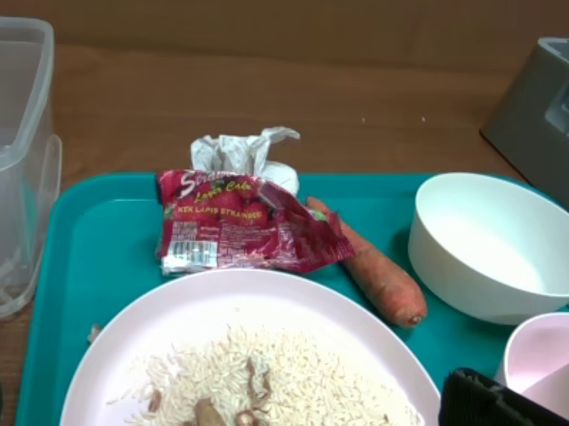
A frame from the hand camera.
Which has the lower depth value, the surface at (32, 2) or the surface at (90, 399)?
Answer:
The surface at (90, 399).
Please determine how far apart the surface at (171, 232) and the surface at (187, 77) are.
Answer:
~11.6 in.
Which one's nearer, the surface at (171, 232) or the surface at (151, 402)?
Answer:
The surface at (151, 402).
